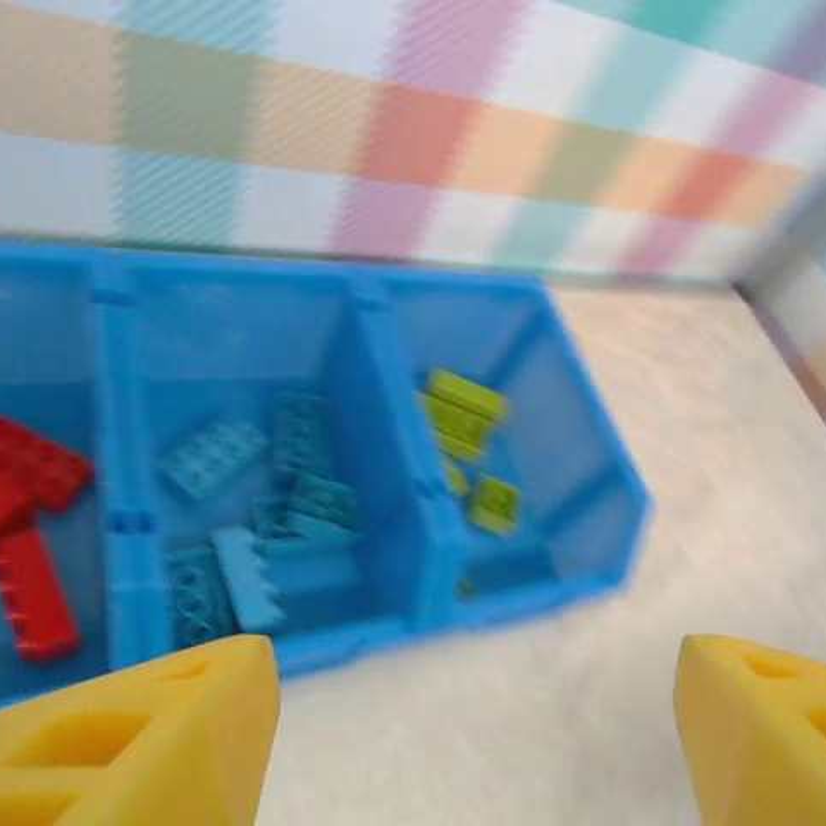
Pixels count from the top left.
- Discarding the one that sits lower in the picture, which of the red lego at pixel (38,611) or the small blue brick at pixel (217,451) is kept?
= the small blue brick
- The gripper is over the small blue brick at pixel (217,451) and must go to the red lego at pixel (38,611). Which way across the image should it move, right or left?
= left
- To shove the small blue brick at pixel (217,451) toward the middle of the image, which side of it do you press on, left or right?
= left
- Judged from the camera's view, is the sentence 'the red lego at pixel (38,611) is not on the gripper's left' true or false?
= false
